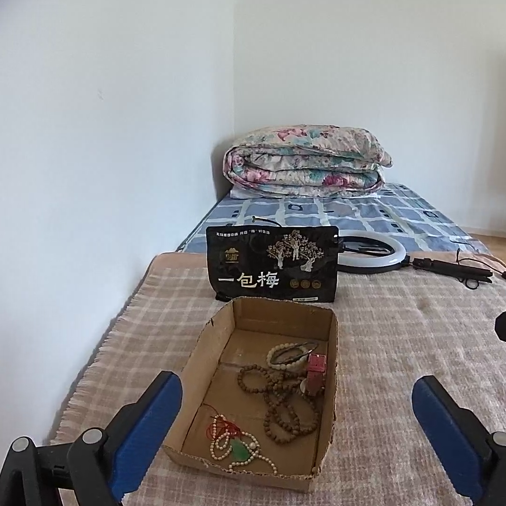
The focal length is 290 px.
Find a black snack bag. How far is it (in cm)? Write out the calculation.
Pixel: (249, 261)
Edges: (207, 262), (336, 264)
Size in the image = √((336 - 207)² + (264 - 262)²) = 129 px
Physical size ≈ 23.4 cm
Depth = focal length × physical size / size in the image = 290 × 23.4 / 129 = 52.6 cm
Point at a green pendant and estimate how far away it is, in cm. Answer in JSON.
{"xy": [239, 449], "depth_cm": 29.0}
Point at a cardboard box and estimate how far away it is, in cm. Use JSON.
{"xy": [239, 336], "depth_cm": 45.6}
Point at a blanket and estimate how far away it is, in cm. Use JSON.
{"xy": [302, 159], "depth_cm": 117.2}
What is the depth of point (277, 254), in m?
0.513
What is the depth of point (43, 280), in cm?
30.6
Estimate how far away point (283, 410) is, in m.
0.342
